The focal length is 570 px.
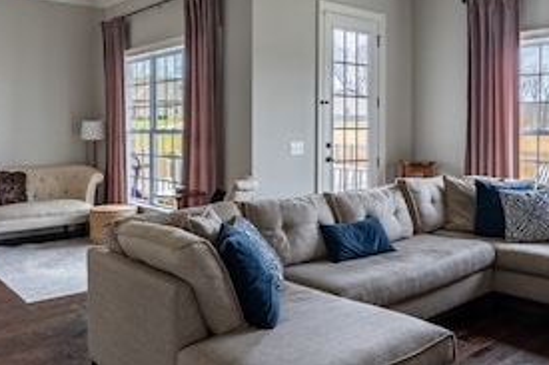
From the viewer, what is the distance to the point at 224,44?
17.6 feet

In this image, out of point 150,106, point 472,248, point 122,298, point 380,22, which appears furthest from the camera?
point 150,106

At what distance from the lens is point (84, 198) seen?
7.28m

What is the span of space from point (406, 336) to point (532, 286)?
1951mm

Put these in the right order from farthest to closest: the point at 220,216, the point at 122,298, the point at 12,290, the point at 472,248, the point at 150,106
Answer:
the point at 150,106 → the point at 12,290 → the point at 472,248 → the point at 220,216 → the point at 122,298

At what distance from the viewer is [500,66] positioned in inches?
203

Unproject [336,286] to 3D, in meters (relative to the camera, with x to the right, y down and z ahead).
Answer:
(0.36, 0.56, 3.10)

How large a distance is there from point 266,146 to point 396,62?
1.93 meters

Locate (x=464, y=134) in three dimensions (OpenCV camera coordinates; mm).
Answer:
(1990, -504, 5665)

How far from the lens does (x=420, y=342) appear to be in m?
2.17

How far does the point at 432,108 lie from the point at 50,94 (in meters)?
4.68

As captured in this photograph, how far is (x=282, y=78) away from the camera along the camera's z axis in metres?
5.19

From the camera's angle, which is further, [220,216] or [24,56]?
[24,56]

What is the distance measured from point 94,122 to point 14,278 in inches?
106

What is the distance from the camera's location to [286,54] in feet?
17.0

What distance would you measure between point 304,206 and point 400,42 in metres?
3.12

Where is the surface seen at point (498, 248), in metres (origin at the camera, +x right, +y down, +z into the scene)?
(1.60, 0.46, 3.87)

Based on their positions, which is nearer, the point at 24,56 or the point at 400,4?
the point at 400,4

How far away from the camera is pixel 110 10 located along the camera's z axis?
24.5ft

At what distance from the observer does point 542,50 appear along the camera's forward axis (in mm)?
5005

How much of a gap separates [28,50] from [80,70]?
620 millimetres

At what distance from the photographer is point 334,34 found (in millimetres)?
5524

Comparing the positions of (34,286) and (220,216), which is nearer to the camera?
(220,216)
